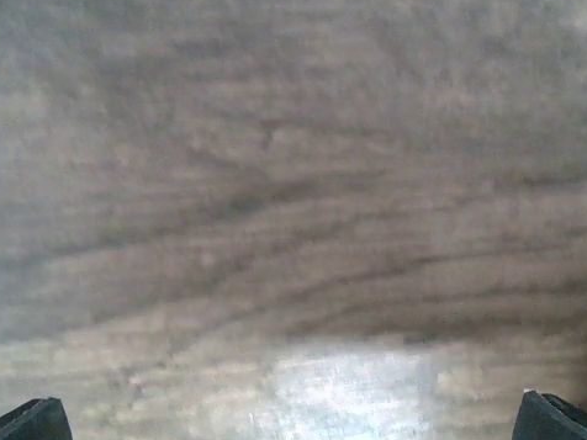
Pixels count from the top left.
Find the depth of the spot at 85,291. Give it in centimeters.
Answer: Roughly 12.1cm.
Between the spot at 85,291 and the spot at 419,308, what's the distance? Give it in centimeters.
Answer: Roughly 8.5cm.
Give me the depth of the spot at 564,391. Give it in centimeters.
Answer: Roughly 12.5cm.
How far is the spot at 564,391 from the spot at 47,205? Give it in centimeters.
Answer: Roughly 14.1cm.
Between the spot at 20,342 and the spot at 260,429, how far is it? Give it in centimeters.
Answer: Roughly 6.6cm.
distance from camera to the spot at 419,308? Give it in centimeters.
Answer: Roughly 12.2cm.
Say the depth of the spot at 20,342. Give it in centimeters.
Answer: Roughly 12.1cm.
